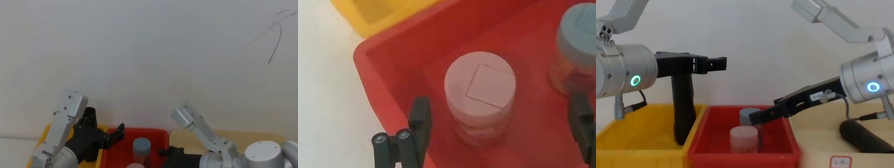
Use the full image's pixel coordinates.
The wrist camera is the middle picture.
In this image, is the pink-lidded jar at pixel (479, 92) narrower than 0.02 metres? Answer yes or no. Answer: No
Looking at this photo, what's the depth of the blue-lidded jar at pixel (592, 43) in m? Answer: The depth is 0.236 metres.
